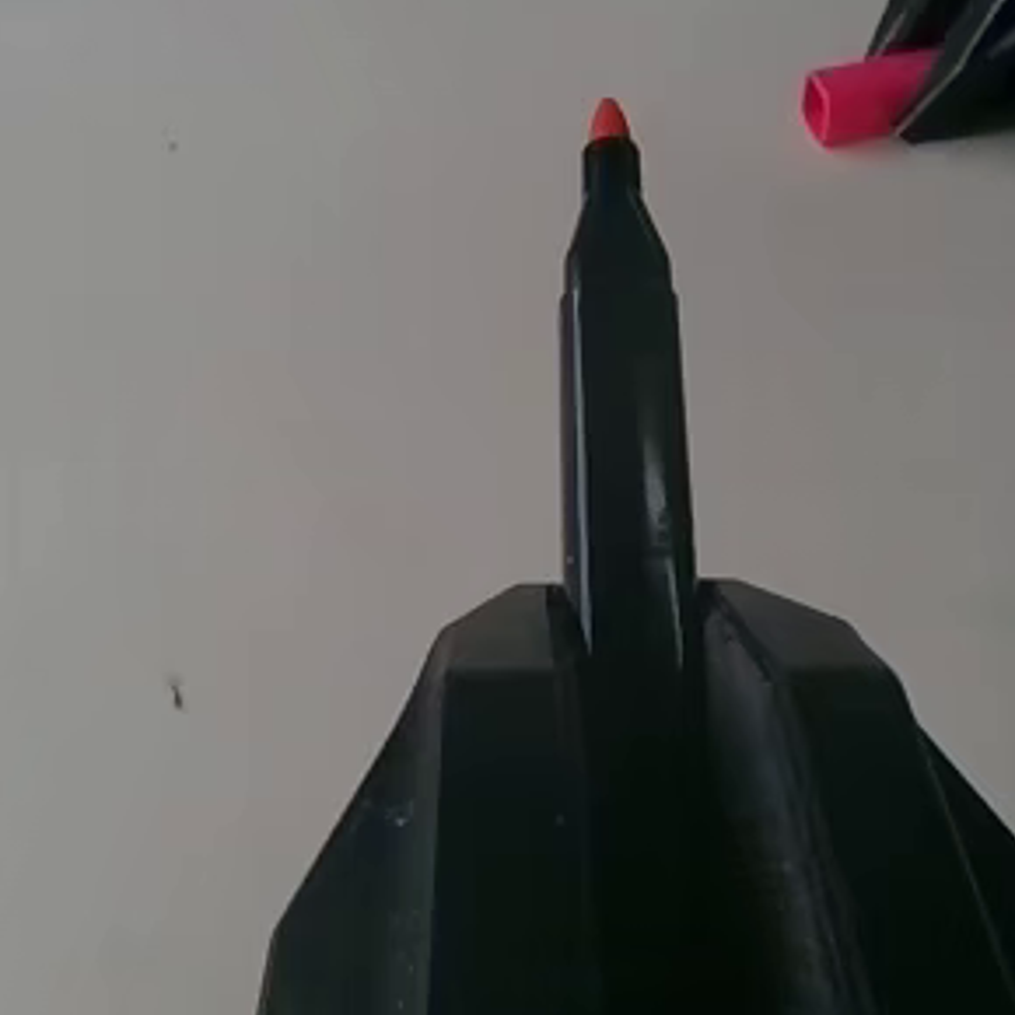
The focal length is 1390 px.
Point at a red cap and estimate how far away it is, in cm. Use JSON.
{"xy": [852, 99], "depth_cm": 22.9}
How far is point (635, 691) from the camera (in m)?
0.087
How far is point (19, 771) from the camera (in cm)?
17.3
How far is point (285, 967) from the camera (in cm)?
6.5
